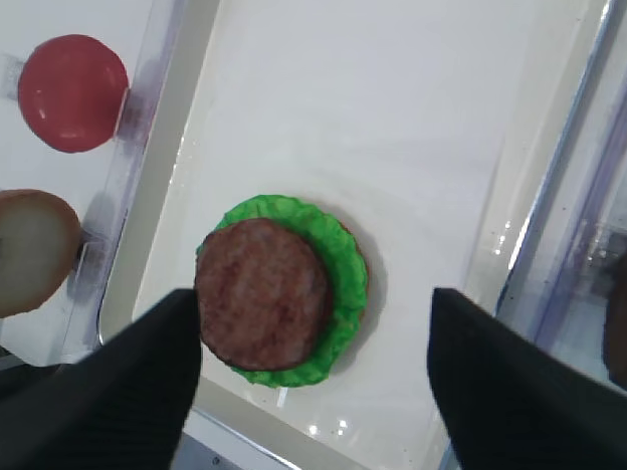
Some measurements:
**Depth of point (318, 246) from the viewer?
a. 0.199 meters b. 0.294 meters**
b. 0.294 meters

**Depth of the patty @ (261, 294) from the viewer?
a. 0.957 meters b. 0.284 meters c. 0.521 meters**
b. 0.284 meters

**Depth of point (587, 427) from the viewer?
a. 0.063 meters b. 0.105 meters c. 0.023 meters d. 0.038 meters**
a. 0.063 meters

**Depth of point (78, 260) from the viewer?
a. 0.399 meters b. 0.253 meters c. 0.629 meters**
a. 0.399 meters

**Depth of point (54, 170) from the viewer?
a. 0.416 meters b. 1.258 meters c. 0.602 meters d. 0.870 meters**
a. 0.416 meters

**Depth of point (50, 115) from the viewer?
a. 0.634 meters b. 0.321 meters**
b. 0.321 meters

